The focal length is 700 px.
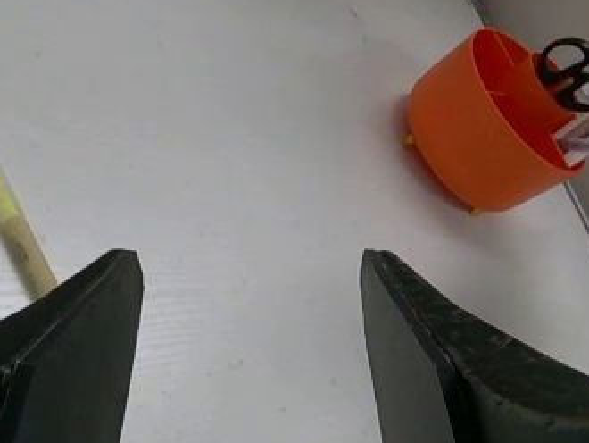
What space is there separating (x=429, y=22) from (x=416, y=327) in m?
0.732

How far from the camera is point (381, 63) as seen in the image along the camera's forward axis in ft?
2.180

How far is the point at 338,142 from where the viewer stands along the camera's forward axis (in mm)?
559

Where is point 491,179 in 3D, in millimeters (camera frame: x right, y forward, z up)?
(163, 580, 35)

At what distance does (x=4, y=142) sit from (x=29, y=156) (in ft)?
0.049

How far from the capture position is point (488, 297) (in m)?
0.590

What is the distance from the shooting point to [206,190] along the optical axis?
446mm

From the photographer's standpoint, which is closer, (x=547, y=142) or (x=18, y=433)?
(x=18, y=433)

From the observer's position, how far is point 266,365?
0.412 meters

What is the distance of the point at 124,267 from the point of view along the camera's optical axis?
0.134 m

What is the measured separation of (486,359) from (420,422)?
0.044 ft

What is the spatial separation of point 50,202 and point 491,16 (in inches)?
29.43

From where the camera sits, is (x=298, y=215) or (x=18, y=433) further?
(x=298, y=215)

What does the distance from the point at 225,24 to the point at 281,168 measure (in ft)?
0.431

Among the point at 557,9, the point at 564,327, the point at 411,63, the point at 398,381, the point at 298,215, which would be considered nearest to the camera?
the point at 398,381

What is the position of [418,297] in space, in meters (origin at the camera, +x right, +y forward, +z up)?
(0.020, 0.112, -0.012)

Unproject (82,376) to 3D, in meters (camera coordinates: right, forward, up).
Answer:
(-0.032, 0.106, -0.023)

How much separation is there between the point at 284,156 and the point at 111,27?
0.493ft

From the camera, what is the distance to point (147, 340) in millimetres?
370

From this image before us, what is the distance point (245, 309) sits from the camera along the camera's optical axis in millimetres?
422

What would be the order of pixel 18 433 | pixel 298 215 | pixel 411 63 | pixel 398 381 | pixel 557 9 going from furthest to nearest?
pixel 557 9
pixel 411 63
pixel 298 215
pixel 398 381
pixel 18 433

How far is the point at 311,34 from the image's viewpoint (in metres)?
0.611
